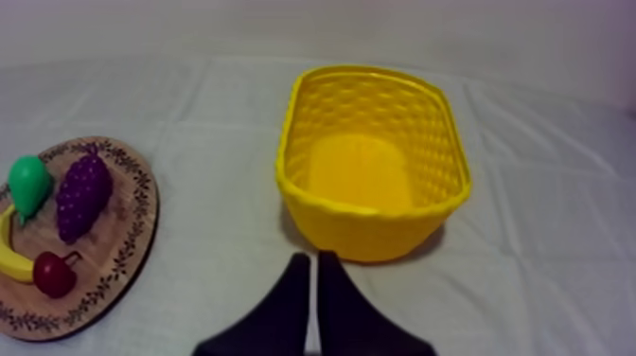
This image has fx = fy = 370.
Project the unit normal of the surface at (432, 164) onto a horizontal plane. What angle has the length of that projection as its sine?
74 deg.

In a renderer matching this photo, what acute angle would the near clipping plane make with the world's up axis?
50 deg.

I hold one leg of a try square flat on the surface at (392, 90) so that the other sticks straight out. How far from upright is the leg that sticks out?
84 deg.

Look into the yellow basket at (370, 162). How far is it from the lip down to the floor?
4.2 inches.

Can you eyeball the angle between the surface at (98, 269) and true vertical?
78 deg.

